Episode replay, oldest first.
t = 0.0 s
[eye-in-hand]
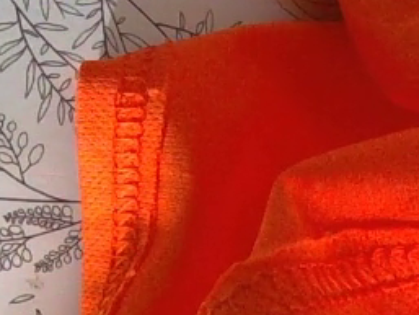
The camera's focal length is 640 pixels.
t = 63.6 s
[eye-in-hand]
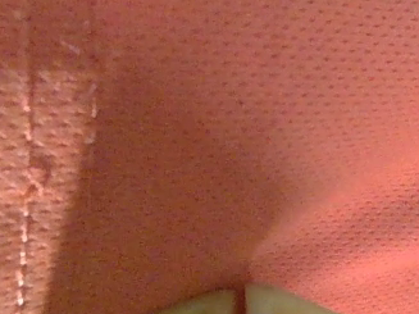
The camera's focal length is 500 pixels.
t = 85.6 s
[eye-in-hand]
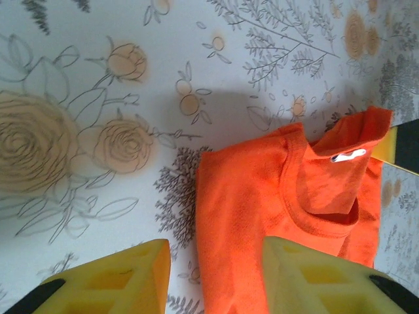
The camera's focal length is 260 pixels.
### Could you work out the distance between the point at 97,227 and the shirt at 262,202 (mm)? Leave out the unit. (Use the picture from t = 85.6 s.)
94

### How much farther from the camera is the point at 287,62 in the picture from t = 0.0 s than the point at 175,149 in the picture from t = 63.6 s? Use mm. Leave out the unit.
77

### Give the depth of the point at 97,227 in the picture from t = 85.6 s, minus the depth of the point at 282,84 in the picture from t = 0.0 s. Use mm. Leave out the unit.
-30

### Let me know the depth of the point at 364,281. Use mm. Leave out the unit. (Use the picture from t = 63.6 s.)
101

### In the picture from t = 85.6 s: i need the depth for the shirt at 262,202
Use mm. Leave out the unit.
159

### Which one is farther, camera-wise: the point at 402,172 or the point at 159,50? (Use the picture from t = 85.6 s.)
point at 402,172

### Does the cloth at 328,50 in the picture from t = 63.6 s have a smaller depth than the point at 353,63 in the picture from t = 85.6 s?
Yes.

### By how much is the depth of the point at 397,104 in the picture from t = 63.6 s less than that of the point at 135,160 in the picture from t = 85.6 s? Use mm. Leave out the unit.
45

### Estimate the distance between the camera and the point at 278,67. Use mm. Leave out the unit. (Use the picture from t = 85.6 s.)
186

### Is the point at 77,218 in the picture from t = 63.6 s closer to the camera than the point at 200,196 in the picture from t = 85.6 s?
Yes.

